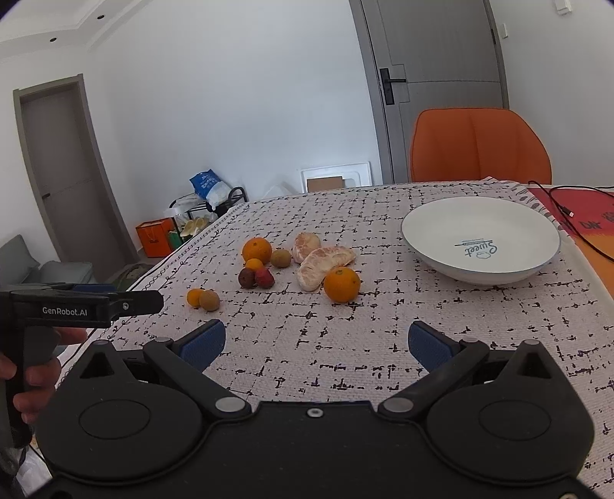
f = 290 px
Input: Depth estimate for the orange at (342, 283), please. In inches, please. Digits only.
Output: 11.3
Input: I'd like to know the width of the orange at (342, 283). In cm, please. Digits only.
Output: 3.8
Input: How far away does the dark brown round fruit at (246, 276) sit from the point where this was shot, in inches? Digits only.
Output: 13.9
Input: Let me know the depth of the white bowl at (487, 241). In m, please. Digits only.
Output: 0.329
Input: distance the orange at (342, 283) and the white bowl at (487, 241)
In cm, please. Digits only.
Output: 20.9
